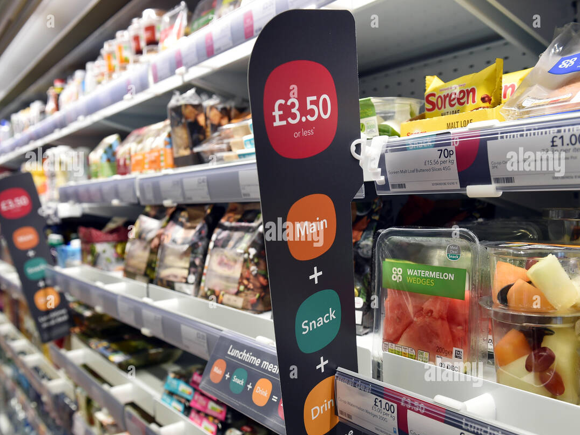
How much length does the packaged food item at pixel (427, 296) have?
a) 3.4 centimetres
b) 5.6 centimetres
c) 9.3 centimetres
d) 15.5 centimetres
d
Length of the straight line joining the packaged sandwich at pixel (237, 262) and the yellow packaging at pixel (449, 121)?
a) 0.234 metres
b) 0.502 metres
b
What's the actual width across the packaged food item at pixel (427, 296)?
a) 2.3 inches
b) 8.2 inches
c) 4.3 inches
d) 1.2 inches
c
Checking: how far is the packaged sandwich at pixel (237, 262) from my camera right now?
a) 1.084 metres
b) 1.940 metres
a
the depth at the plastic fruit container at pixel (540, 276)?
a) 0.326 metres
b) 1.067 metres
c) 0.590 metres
c
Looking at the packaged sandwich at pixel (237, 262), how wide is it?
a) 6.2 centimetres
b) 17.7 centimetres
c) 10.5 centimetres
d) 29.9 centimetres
c
